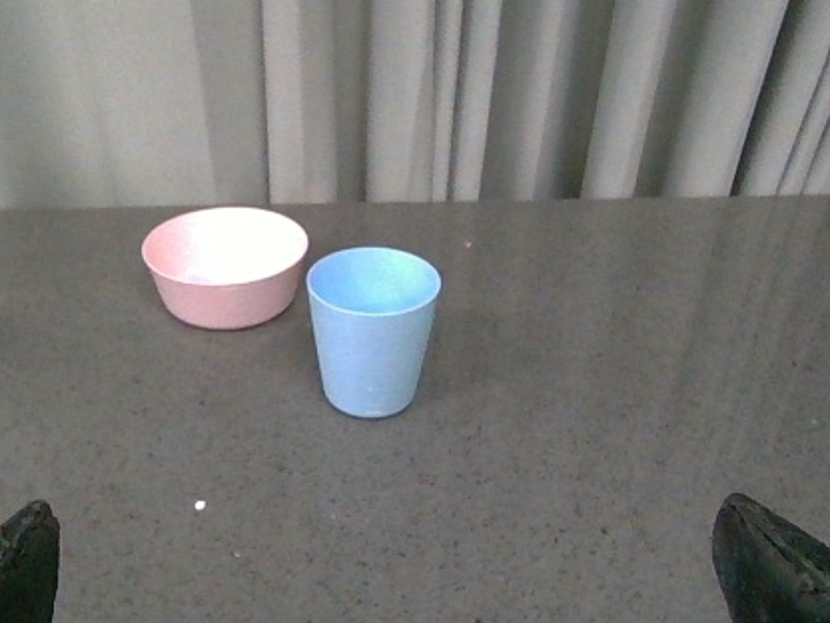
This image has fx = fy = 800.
Looking down the gripper's axis, the fingertips are behind the blue cup at [372, 296] by 36.6 cm.
